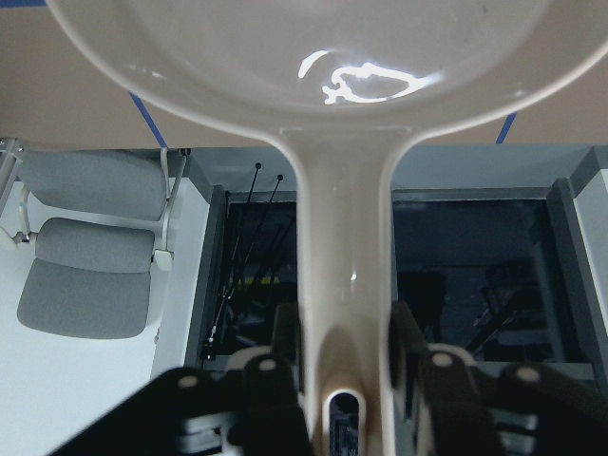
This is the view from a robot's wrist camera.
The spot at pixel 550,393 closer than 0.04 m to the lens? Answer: No.
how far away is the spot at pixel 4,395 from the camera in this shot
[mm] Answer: 1400 mm from the camera.
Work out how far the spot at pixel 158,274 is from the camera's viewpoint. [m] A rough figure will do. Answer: 1.54 m from the camera.
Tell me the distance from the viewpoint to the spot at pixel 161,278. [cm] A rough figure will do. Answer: Somewhere near 154 cm.
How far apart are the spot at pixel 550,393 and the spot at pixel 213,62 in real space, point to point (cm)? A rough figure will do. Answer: That's roughly 17 cm.
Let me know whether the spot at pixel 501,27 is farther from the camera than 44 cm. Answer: No.
